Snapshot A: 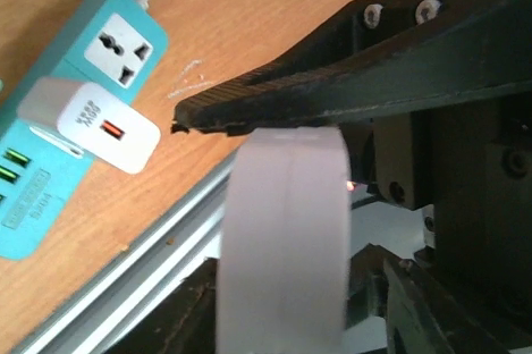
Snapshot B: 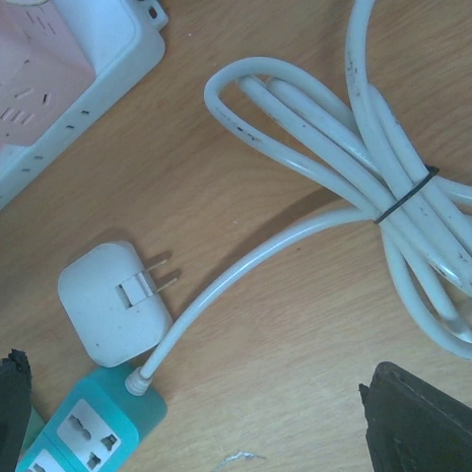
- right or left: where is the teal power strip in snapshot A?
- left
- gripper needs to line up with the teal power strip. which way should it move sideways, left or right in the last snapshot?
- left
